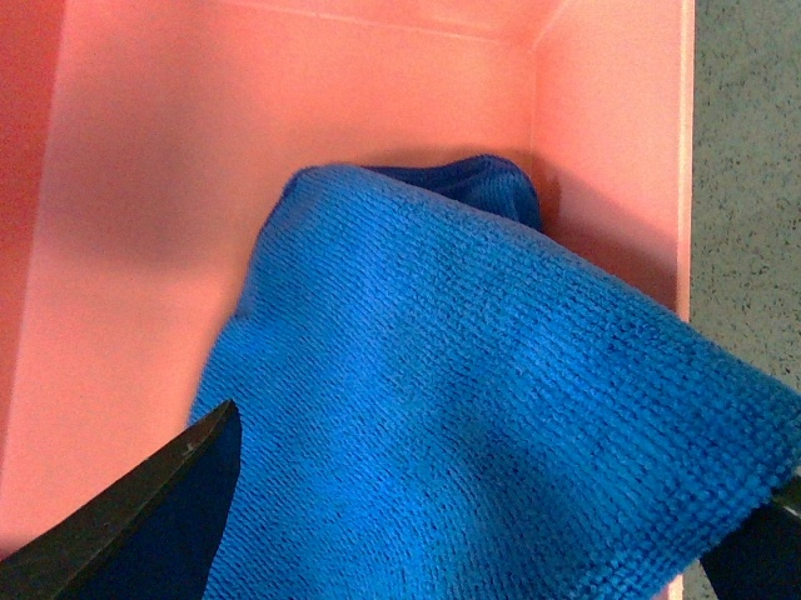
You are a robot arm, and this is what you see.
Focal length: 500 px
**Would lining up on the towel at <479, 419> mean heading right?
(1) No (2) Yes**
(2)

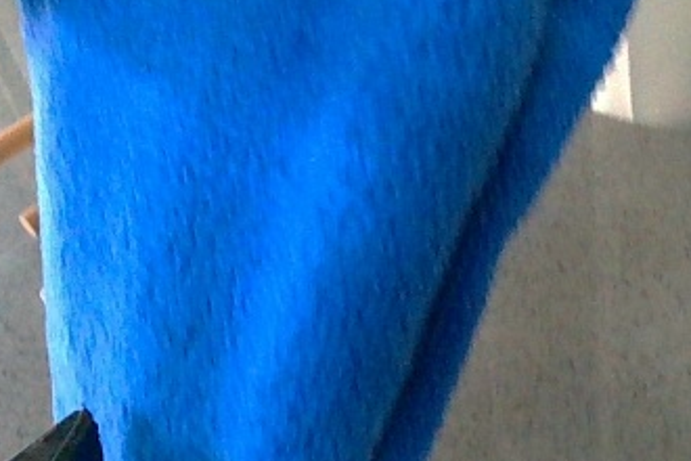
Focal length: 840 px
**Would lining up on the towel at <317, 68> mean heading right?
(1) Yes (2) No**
(2)

